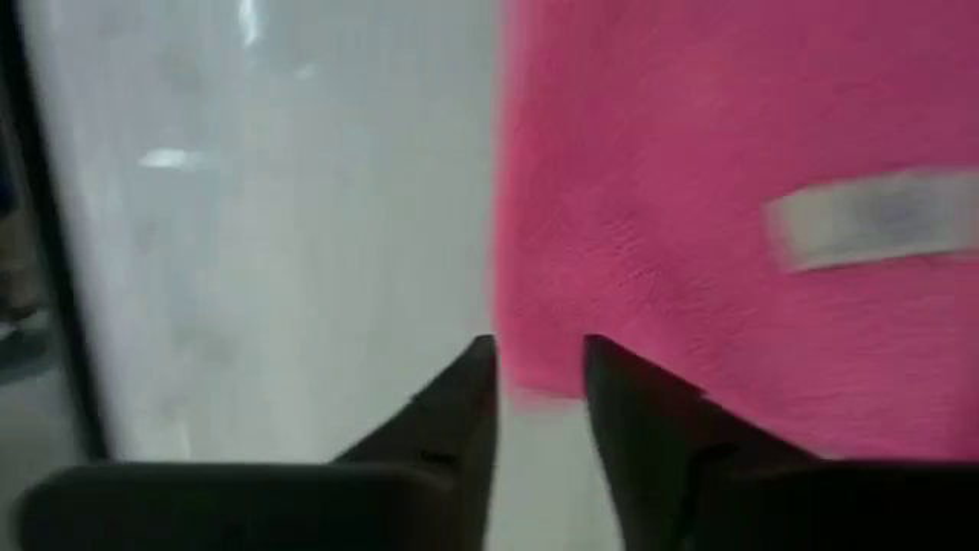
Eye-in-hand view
Pushing the white tag at (898, 215) from its right side in the image, would it travel toward the edge or the middle of the photo?
the middle
To move the small bright pink looped-pile towel at (695, 106) off the picture by the shortest route, should it be slid left or right?
right
